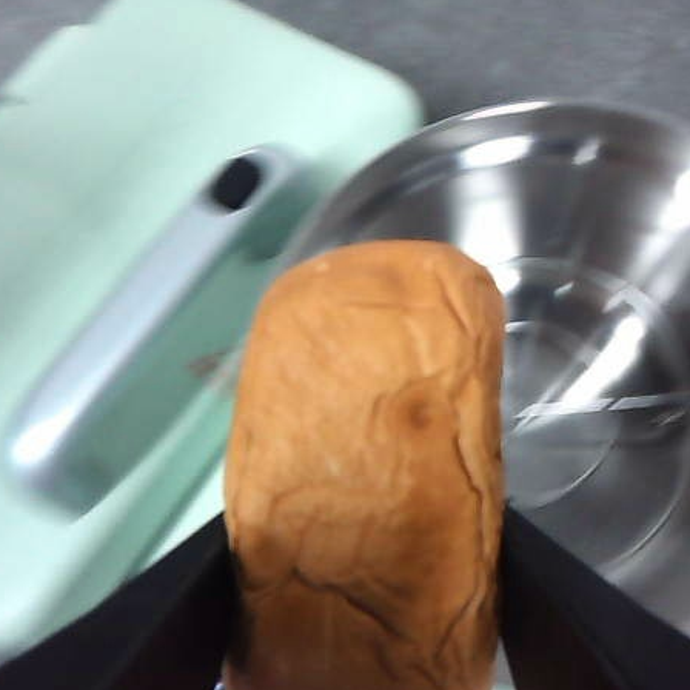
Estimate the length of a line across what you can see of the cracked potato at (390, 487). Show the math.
Physical span ≈ 4.2 cm
Edge pixels: (224, 486), (502, 488)
Span in the image = √((502 - 224)² + (488 - 486)²) = 278 px
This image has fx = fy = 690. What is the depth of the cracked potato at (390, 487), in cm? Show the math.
Distance = focal length × physical span / span in the image = 690 × 4.2 / 278 = 10.4 cm
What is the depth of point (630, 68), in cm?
36.8
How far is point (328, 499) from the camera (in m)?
0.098
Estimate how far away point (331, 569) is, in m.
0.097
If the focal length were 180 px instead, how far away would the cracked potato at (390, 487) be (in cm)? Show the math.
Distance = focal length × physical span / span in the image = 180 × 4.2 / 278 = 2.7 cm
